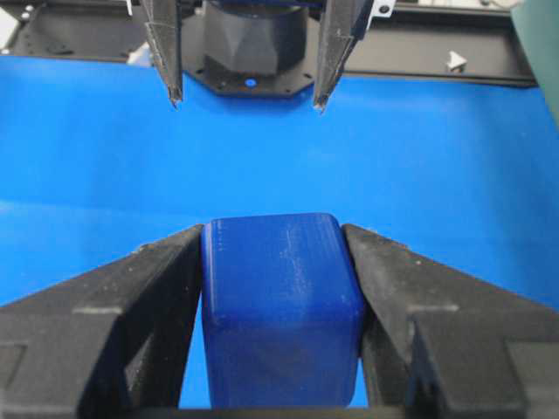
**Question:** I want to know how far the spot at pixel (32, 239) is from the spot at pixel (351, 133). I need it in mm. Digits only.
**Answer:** 350

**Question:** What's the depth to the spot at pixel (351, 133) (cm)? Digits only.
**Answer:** 64.0

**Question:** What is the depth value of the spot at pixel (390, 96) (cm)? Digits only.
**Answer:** 68.2

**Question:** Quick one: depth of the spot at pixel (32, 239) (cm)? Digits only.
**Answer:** 52.0

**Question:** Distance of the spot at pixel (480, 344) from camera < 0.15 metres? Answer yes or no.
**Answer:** Yes

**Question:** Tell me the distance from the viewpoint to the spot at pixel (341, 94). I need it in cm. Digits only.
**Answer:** 67.9

